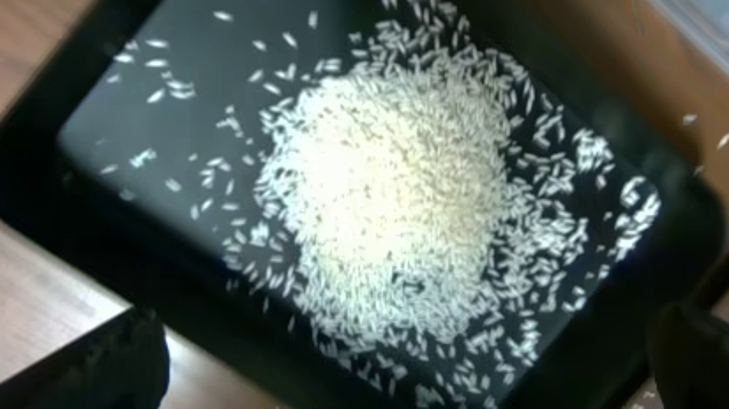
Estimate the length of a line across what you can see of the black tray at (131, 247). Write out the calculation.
Actual span ≈ 20.6 cm
Edge pixels: (228, 362), (517, 7)
Span in pixels = √((517 - 228)² + (362 - 7)²) = 458 px
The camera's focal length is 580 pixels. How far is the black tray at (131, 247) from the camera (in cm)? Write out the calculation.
Depth = focal length × actual span / span in pixels = 580 × 20.6 / 458 = 26.1 cm
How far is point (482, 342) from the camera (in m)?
0.293
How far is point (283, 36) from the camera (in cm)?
25.1
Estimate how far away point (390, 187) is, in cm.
26.8
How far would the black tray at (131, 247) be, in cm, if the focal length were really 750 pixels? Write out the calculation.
Depth = focal length × actual span / span in pixels = 750 × 20.6 / 458 = 33.7 cm
